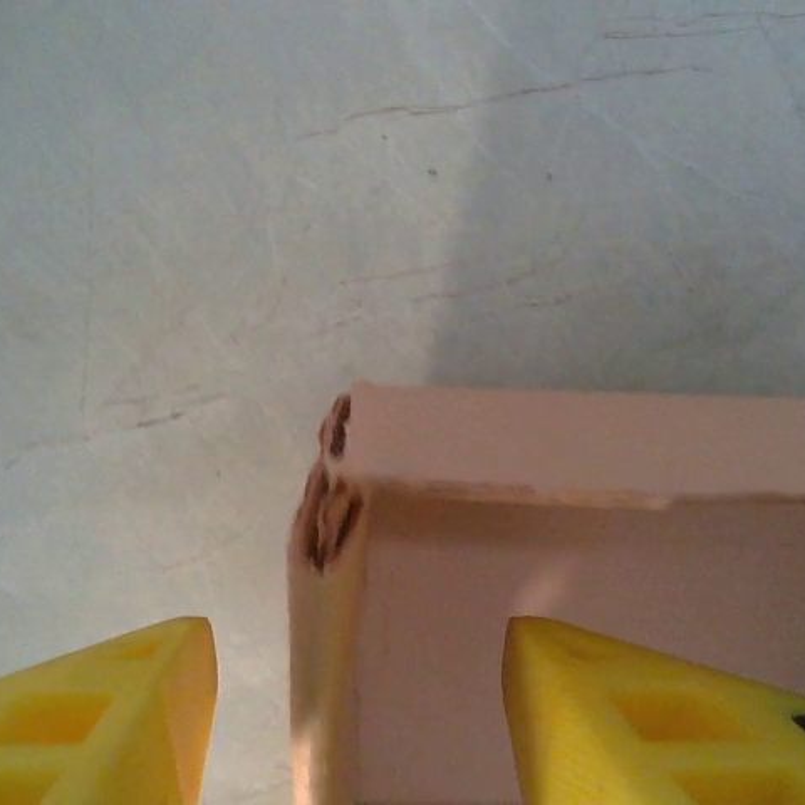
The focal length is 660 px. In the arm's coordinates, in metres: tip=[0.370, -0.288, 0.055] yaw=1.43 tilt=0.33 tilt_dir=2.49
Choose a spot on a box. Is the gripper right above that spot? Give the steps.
Box: pixel (720, 532)
Where the gripper would land: (329, 561)
Offset right in the picture: about 0.081 m
Offset up in the picture: about 0.001 m
Picture right, in the arm's axes = (cos(yaw), sin(yaw)) = (cos(1.43), sin(1.43)) = (0.140, 0.990)
Picture up, in the arm's axes = (-sin(yaw), cos(yaw)) = (-0.990, 0.140)
Move = offset right * picture right + offset up * picture up = 0.081 * (0.140, 0.990) + 0.001 * (-0.990, 0.140) = (0.010, 0.080) m
New position = tip + move = (0.370, -0.288) + (0.010, 0.080) = (0.380, -0.208) m
Length of the move = sqrt(0.010^2 + 0.080^2) = 0.081 m
Lined up (within 0.02 m)? 0.081 >= 0.02, so no
